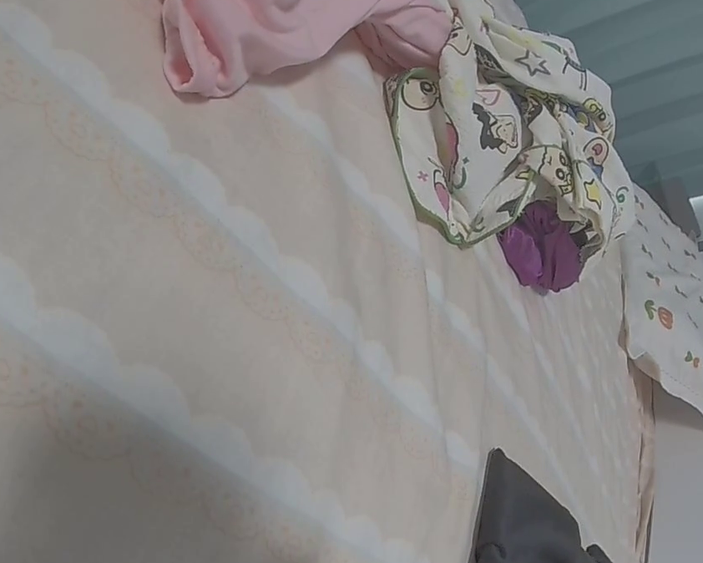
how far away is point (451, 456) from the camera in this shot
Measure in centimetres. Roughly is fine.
The camera sees point (451, 456) at a depth of 24 centimetres.
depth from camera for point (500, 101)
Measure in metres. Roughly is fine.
Measured from the camera, point (500, 101) is 0.34 metres away.
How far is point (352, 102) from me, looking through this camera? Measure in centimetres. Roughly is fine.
The distance from the camera to point (352, 102) is 26 centimetres.
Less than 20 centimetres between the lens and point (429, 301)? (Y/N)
N
